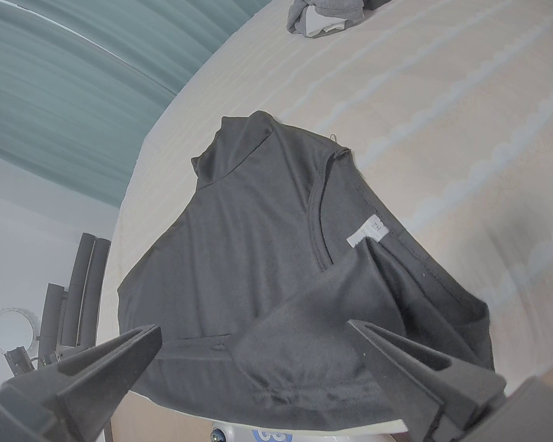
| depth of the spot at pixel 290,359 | 6.1 inches |
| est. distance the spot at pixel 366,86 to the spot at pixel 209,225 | 11.2 inches |
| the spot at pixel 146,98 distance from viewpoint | 48.3 inches |
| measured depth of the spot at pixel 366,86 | 8.4 inches |
